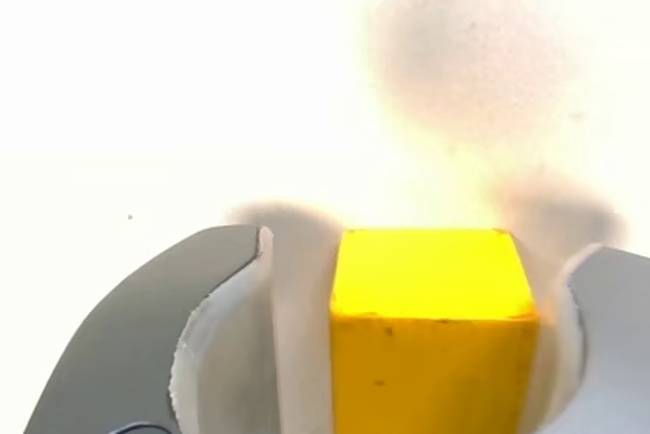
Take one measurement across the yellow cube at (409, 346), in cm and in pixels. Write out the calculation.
True size ≈ 3.8 cm
Edge pixels: (331, 346), (534, 346)
Apparent size = 534 − 331 = 203 px
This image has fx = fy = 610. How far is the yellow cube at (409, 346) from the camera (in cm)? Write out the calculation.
Depth = focal length × true size / apparent size = 610 × 3.8 / 203 = 11.4 cm
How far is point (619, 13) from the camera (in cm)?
11.8
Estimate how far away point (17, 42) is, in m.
0.14
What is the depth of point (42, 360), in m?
0.19
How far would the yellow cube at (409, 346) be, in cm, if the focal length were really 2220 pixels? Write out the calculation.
Depth = focal length × true size / apparent size = 2220 × 3.8 / 203 = 41.6 cm
